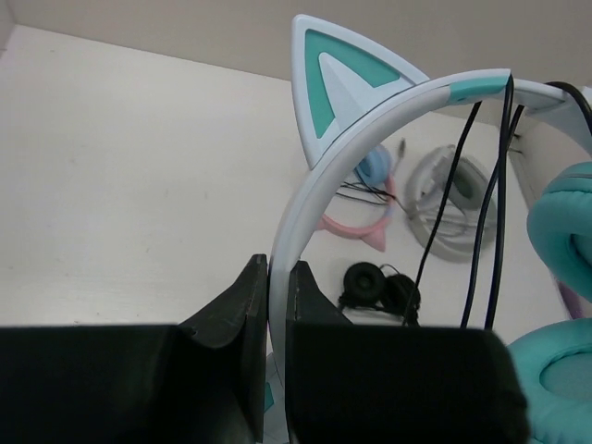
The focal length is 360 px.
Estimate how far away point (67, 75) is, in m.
0.64
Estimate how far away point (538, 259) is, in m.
0.77
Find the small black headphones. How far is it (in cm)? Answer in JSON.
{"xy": [366, 286], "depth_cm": 57.9}
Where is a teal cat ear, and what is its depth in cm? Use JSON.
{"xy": [344, 74], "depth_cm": 13.4}
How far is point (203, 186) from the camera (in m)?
0.62
